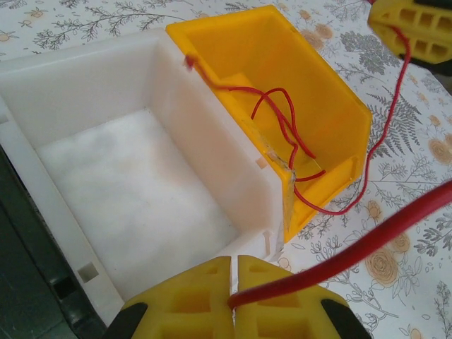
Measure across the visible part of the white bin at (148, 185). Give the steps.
Real size: about 12.1 cm
Edge pixels: (41, 213), (224, 109)
Apparent size = sqrt((224 - 41)^2 + (213 - 109)^2) = 210 px
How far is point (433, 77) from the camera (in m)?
0.462
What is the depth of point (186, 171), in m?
0.240
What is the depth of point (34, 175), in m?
0.129
